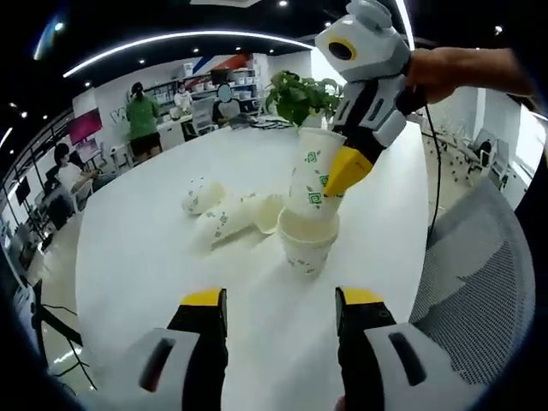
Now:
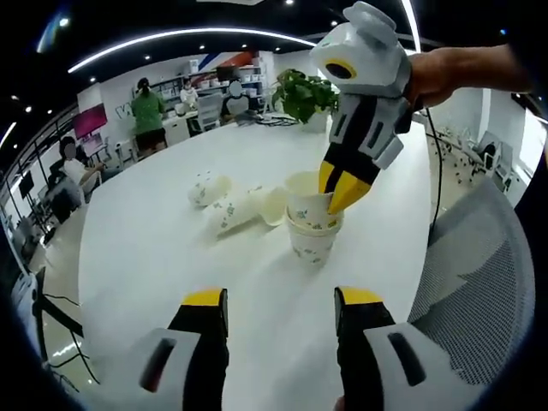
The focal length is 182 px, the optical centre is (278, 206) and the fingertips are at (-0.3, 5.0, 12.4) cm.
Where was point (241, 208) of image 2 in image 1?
[234, 216]
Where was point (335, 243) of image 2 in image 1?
[330, 254]
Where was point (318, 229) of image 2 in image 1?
[313, 239]
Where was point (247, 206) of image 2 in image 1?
[240, 214]
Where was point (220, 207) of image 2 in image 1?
[213, 216]
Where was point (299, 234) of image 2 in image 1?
[293, 245]
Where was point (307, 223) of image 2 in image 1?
[302, 233]
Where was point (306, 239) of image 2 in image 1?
[300, 250]
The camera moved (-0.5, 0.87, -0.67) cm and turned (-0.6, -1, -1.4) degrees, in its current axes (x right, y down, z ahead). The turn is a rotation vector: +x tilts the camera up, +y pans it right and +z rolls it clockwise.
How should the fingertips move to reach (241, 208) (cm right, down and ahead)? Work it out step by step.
In image 1: (234, 216)
Lens distortion: small
Corrected for the turn = (234, 216) rotated by (0.6, 1, 1.4) degrees = (237, 213)
Parallax in y = 213 - 208 = 5 px, too small to triangulate
Estimated depth ≈ 30.7 cm
Right of the camera ≈ -6.4 cm
Down from the camera ≈ 0.3 cm
From the fingertips = (right, down, depth) - fingertips = (-6.4, 0.3, 30.7) - (-0.3, 5.0, 12.4) = (-6.1, -4.7, 18.3) cm
If I closed now, would that point be between the fingertips? no
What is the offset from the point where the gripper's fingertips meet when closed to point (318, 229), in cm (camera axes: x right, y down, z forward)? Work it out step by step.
In image 1: (313, 239)
Lens distortion: small
Corrected for the turn = (313, 239) rotated by (0.6, 1, 1.4) degrees = (315, 238)
Parallax in y = 238 - 229 = 9 px, too small to triangulate
Estimated depth ≈ 19.9 cm
Right of the camera = (x - centre x) · depth / focal length = (318 - 278) · 19.9 / 182 = 4.4 cm
Down from the camera = (y - centre y) · depth / focal length = (229 - 206) · 19.9 / 182 = 2.5 cm
From the fingertips = (right, down, depth) - fingertips = (4.4, 2.5, 19.9) - (-0.3, 5.0, 12.4) = (4.7, -2.5, 7.5) cm
If I closed now, would that point be between the fingertips? no
